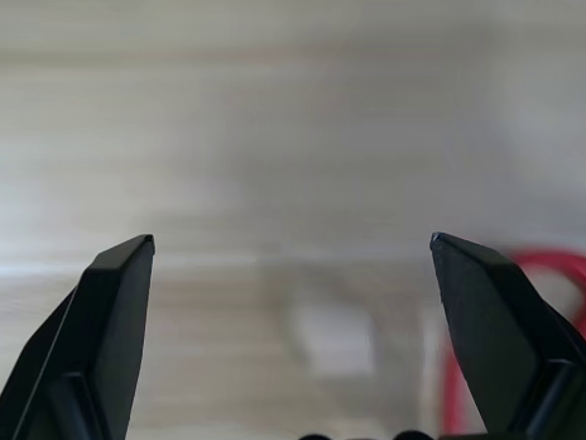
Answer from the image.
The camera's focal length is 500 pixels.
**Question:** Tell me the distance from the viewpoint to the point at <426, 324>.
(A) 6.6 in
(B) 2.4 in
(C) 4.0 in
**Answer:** A

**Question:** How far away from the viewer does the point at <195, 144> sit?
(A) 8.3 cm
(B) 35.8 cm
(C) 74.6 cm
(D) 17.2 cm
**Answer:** D

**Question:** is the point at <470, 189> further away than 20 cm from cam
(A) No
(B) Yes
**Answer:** A

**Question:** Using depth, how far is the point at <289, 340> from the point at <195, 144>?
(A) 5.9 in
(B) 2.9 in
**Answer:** B

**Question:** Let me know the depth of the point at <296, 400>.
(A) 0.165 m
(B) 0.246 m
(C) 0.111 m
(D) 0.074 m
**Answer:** A

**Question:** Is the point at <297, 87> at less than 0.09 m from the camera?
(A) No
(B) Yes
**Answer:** A

